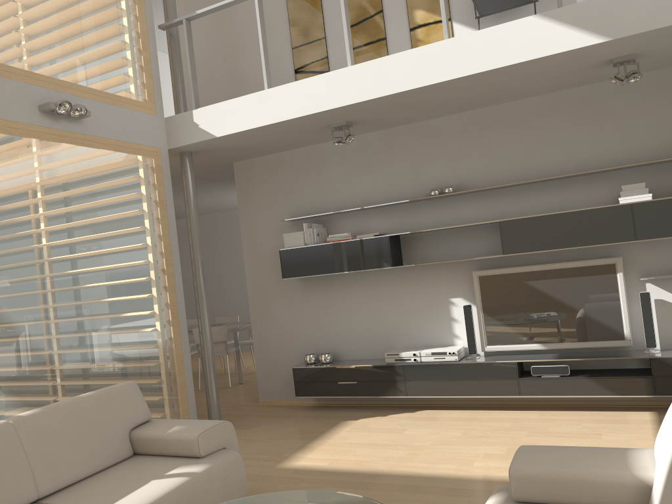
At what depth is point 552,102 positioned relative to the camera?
5.01m

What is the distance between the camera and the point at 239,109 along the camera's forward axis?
201 inches

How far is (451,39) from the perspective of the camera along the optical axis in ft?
14.0

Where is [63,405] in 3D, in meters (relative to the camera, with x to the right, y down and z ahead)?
(-1.54, 0.87, 3.29)

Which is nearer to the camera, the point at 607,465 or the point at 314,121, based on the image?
the point at 607,465

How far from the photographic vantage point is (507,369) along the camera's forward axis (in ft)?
16.3

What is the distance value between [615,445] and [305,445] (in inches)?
91.3

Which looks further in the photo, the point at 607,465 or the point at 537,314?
the point at 537,314

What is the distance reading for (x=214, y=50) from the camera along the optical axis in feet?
21.5

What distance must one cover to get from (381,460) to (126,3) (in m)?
4.45

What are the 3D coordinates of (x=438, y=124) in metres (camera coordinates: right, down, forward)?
(0.96, -1.20, 5.46)

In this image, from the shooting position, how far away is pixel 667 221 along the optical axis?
4.41 m

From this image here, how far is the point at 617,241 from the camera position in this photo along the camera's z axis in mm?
4557

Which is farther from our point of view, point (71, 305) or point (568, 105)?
point (568, 105)

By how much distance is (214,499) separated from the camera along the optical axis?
10.4 feet

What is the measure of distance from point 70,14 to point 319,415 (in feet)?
13.5

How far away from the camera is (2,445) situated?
2.89 meters

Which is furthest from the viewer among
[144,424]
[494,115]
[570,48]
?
[494,115]

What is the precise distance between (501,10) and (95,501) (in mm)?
4686

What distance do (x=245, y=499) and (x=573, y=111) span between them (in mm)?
4033

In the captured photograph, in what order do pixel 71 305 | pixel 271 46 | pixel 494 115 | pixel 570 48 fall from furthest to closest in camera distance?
1. pixel 271 46
2. pixel 494 115
3. pixel 71 305
4. pixel 570 48

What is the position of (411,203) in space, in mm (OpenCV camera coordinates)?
(729, -464, 5598)

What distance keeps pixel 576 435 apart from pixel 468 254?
5.93 ft
